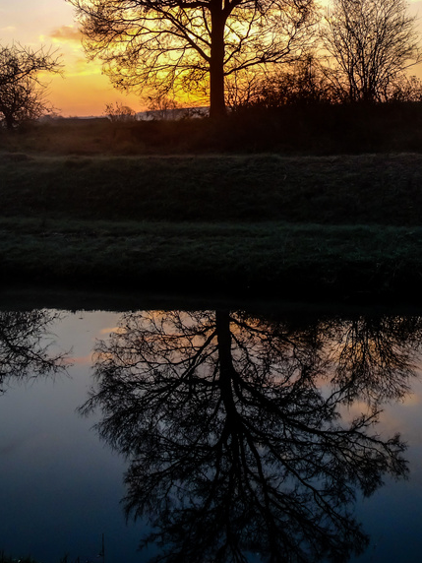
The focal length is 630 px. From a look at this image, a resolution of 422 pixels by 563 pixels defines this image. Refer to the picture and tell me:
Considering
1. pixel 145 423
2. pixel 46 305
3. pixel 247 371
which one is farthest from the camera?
pixel 46 305

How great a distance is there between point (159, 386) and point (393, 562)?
145 inches

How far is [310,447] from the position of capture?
19.6 ft

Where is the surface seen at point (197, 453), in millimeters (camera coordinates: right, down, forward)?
(-114, 1522, 5973)

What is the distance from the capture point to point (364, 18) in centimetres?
3082

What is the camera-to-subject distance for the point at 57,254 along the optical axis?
13.1 metres

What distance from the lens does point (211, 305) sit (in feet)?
34.9

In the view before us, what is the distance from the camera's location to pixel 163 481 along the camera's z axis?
5.52 metres

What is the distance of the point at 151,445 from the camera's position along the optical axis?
20.2ft

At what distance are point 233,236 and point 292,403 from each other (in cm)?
688

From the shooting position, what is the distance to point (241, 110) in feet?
71.7

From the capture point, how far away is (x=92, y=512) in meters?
5.11

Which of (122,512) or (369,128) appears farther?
(369,128)

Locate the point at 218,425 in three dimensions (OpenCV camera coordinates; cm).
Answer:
(9, 140, 648)

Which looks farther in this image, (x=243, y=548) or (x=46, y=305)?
(x=46, y=305)

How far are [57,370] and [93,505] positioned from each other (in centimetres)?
327

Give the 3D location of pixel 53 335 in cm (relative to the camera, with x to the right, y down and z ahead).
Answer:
(-233, 76, 969)

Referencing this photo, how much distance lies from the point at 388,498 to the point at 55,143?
21057 millimetres

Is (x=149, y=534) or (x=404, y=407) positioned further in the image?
(x=404, y=407)

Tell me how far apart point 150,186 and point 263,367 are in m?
9.94

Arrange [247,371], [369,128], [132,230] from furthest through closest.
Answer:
1. [369,128]
2. [132,230]
3. [247,371]

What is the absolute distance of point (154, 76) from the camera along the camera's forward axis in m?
22.6

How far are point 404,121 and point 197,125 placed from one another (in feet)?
23.9
